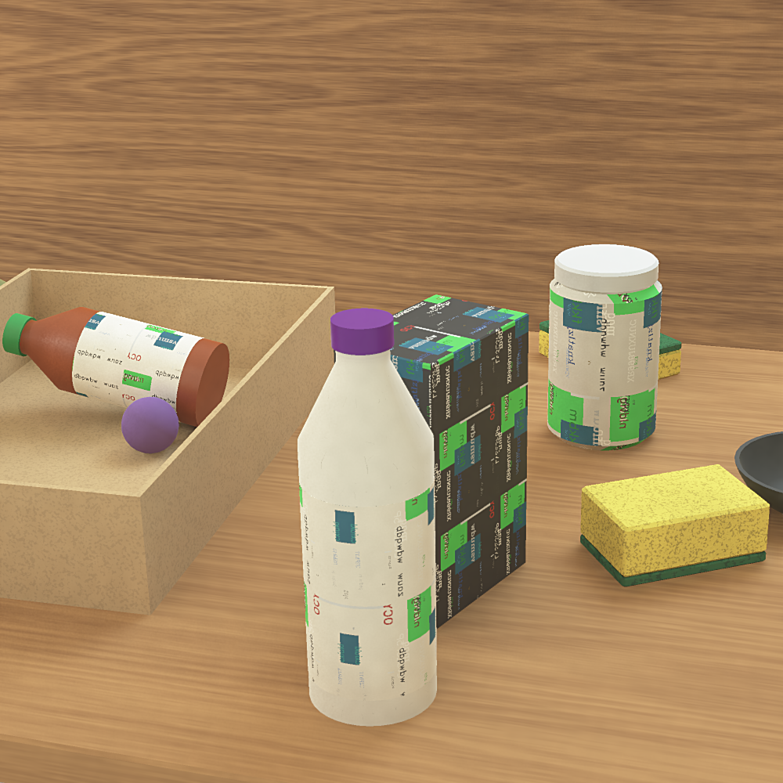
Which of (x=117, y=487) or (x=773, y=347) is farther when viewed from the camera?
(x=773, y=347)

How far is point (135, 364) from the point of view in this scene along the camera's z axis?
1096 millimetres

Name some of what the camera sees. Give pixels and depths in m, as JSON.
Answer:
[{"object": "jar", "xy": [604, 346], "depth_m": 1.045}, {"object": "sponge", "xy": [673, 525], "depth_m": 0.894}]

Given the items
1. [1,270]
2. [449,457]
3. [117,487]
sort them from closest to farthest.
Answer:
[449,457] < [117,487] < [1,270]

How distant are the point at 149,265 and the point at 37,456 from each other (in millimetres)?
518

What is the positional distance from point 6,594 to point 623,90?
742 mm

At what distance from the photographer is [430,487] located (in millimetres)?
748

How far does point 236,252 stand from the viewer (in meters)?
1.539

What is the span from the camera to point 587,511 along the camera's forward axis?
36.75 inches

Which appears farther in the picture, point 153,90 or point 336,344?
point 153,90

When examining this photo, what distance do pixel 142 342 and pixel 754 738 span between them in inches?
21.09

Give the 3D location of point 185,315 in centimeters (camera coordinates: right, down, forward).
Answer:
(-16.4, -6.0, 123.2)

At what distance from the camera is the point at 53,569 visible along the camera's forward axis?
88.7 centimetres

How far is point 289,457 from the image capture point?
1081 millimetres

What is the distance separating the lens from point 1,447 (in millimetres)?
1100

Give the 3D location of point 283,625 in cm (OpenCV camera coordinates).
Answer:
(-6.1, 13.2, 86.8)

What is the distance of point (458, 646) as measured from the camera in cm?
84.4

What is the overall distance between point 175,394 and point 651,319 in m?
0.336
